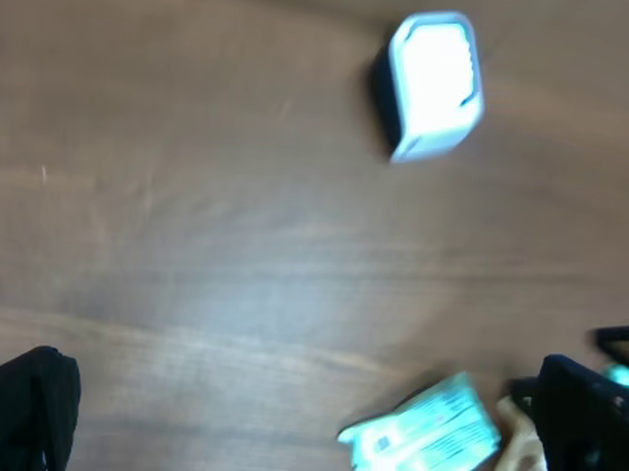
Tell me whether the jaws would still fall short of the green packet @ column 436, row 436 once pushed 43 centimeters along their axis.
no
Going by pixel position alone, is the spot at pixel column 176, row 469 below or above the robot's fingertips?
below
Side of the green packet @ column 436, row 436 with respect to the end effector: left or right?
right
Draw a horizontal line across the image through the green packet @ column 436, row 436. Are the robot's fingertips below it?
no
